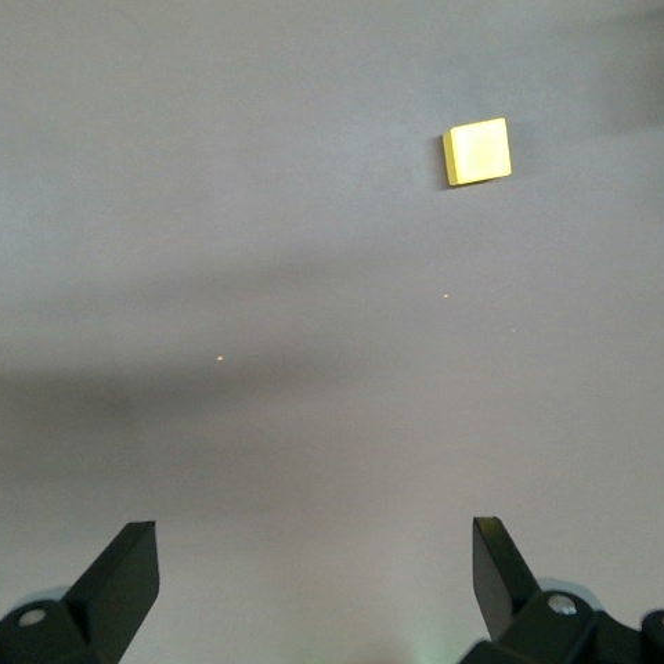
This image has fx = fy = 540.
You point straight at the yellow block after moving 12.8 cm to the right and 18.5 cm up.
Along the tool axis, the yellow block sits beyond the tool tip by 33.6 cm.
